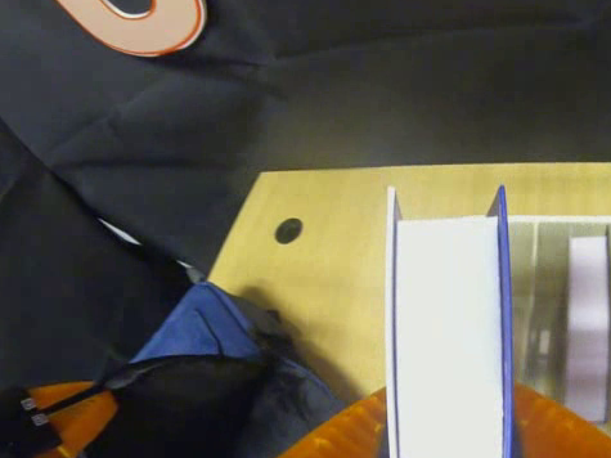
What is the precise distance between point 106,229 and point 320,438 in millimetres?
914

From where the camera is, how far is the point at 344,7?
1.082 ft

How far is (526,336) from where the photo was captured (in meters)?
0.404

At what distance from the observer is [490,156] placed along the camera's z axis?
543 mm

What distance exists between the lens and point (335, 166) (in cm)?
73.7

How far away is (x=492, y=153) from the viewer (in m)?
0.537

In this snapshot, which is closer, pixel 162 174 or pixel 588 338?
pixel 588 338

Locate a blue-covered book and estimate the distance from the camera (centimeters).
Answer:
[448,385], 11.0 centimeters

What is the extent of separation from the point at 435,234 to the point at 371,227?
0.516 metres

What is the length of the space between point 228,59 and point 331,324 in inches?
16.62

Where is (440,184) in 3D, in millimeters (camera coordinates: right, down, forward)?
(208, -79, 614)

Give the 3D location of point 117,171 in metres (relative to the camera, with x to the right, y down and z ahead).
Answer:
(-0.391, -0.121, 0.776)

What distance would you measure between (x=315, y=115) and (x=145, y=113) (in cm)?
29.9

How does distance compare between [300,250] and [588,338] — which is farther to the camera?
[300,250]

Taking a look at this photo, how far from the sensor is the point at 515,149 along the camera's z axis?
507 mm

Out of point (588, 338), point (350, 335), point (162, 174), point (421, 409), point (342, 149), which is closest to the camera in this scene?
point (421, 409)

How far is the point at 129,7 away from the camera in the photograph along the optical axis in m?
0.392

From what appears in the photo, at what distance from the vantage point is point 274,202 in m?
0.793
